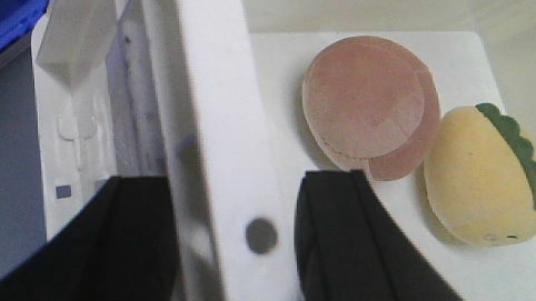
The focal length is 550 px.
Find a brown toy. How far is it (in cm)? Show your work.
Position in the image: (366, 101)
Edges: (302, 84), (437, 127)
Size in pixels = √((437 − 302)² + (127 − 84)²) = 142 px
Actual size ≈ 8.0 cm
Distance = focal length × actual size ÷ size in pixels = 550 × 8.0 ÷ 142 = 31.0 cm
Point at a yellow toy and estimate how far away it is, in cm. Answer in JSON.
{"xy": [483, 179], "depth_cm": 33.5}
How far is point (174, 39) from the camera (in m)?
0.10
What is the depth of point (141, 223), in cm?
9.1
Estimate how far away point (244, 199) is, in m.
0.09
